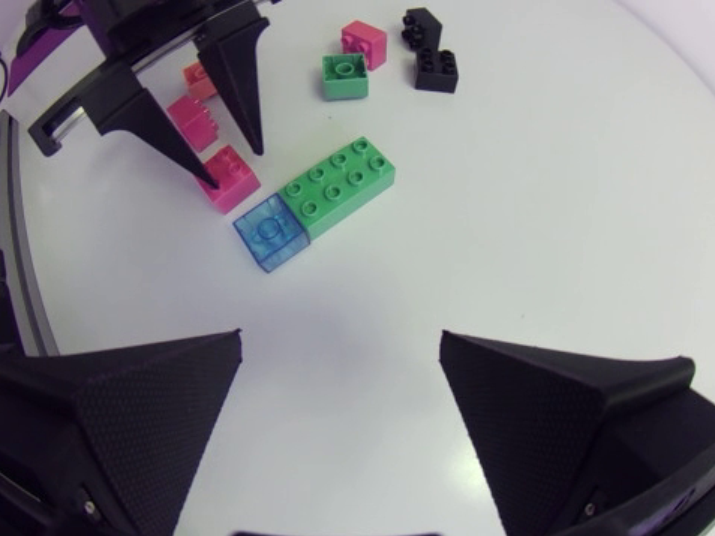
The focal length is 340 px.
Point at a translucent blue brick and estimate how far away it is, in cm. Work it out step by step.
Position in the image: (270, 229)
Edge pixels: (255, 209), (289, 258)
Size in the image = √((289 − 255)² + (258 − 209)²) = 60 px
Physical size ≈ 3.4 cm
Distance = focal length × physical size ÷ size in the image = 340 × 3.4 ÷ 60 = 19.3 cm
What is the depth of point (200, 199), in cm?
21.6
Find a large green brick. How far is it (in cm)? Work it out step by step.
Position in the image: (347, 180)
Edge pixels: (295, 215), (382, 155)
Size in the image = √((382 − 295)² + (215 − 155)²) = 106 px
Physical size ≈ 6.1 cm
Distance = focal length × physical size ÷ size in the image = 340 × 6.1 ÷ 106 = 19.6 cm
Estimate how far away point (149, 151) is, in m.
0.23
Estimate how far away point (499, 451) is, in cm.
7.0
